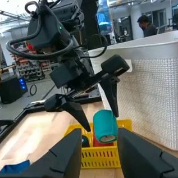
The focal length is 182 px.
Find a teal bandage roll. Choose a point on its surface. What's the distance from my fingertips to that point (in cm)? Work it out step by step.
Where the fingertips would meet: at (100, 134), depth ≈ 11.0 cm
Teal bandage roll: at (105, 126), depth ≈ 34.8 cm
Forward = object depth - fingertip depth = 34.8 - 11.0 = 23.8 cm
Right of the fingertips ≈ 3.1 cm
Down from the fingertips ≈ 2.5 cm
Distance = sqrt(forward^2 + right^2 + down^2) = sqrt(23.8^2 + 3.1^2 + 2.5^2) = 24.1 cm
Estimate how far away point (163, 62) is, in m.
0.304
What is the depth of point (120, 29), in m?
4.909
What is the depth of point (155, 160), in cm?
6.6
